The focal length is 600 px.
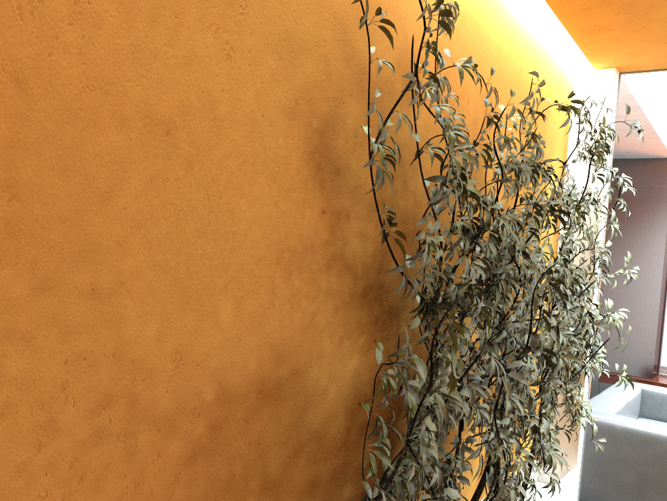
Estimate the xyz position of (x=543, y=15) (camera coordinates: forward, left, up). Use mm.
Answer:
(7792, -2718, 3024)

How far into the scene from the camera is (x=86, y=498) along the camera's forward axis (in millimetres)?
1256

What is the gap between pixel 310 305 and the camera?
184 cm

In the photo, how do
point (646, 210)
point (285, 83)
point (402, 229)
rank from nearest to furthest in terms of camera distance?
point (285, 83)
point (402, 229)
point (646, 210)

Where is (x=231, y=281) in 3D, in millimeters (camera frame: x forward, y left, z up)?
(1556, 264, -80)

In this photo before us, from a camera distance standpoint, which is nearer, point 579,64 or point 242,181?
point 242,181

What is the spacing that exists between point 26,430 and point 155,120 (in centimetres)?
68

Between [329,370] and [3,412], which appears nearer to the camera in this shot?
[3,412]

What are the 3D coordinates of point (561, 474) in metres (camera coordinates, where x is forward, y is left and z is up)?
(3.91, -1.49, -1.46)

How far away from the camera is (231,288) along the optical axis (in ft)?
5.11

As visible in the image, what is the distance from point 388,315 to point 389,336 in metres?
0.08

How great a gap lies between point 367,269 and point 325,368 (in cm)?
38

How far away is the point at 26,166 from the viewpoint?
110cm

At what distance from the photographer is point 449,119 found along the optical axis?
2.04 metres

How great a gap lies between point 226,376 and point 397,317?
0.90 m

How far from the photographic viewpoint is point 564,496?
12.1ft

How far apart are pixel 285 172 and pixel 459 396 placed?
2.51ft

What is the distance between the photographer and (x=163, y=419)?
4.62 feet

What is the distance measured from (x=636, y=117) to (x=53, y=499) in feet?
17.0

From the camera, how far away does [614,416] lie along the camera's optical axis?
4.28 m

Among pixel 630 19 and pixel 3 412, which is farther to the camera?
pixel 630 19

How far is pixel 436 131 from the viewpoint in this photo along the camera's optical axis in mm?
2438

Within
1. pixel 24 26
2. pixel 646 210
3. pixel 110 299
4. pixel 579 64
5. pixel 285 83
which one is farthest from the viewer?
pixel 646 210
